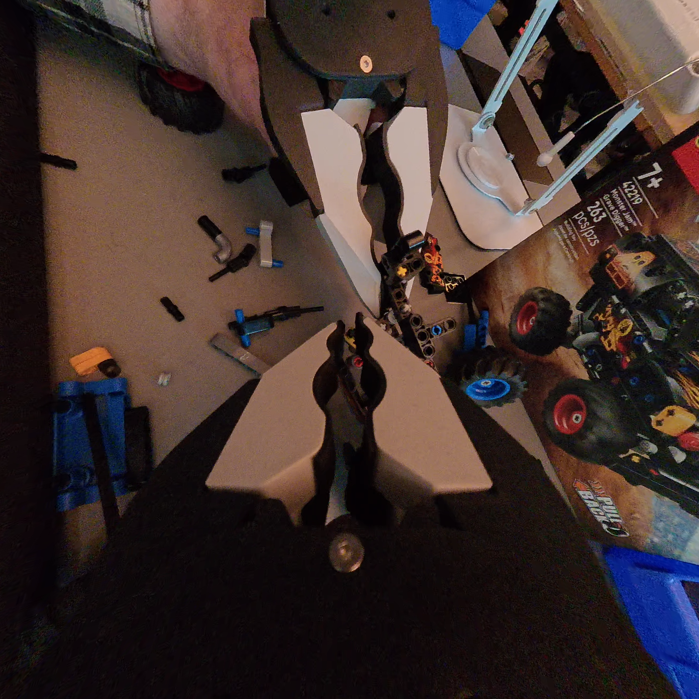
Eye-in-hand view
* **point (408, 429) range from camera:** 77 millimetres.
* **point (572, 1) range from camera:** 1309 millimetres.
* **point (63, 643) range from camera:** 43 millimetres.
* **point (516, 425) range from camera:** 267 millimetres.
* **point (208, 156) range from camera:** 219 millimetres.
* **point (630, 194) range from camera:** 185 millimetres.
